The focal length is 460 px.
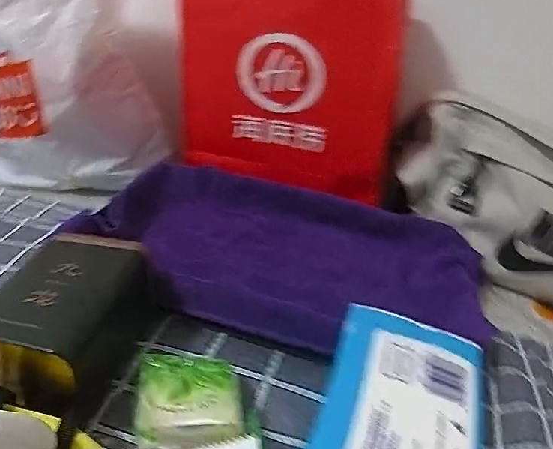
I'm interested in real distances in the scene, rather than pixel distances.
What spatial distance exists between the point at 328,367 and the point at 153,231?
0.223 metres

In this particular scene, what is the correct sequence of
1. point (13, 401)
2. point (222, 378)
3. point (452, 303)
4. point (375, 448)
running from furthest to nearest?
point (452, 303) > point (222, 378) > point (13, 401) > point (375, 448)

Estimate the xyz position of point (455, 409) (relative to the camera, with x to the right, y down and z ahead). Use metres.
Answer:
(0.096, 0.086, 0.212)

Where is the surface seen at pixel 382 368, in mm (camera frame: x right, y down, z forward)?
(58, 72, 231)

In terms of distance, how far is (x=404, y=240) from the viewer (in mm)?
467

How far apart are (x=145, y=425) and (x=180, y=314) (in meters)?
0.127

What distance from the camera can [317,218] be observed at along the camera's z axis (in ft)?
1.605

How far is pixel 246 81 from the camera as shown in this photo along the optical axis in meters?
0.476

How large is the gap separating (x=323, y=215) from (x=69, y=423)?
34.2cm

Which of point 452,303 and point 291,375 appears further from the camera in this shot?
point 452,303

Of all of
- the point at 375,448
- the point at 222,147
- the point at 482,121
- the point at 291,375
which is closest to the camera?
the point at 375,448

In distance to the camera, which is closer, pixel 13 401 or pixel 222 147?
pixel 13 401

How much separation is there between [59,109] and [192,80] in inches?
5.74

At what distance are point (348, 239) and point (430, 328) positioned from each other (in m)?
0.210

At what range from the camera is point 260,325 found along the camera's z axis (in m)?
0.308

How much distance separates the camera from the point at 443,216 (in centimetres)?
46.7

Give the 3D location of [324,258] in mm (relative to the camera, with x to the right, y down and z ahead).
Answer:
(45, 30, 435)

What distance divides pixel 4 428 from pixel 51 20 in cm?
40.9

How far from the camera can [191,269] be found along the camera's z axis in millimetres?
381

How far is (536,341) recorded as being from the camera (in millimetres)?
382

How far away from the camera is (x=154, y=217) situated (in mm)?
461

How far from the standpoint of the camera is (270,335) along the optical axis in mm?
308

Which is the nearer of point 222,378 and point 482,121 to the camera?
point 222,378
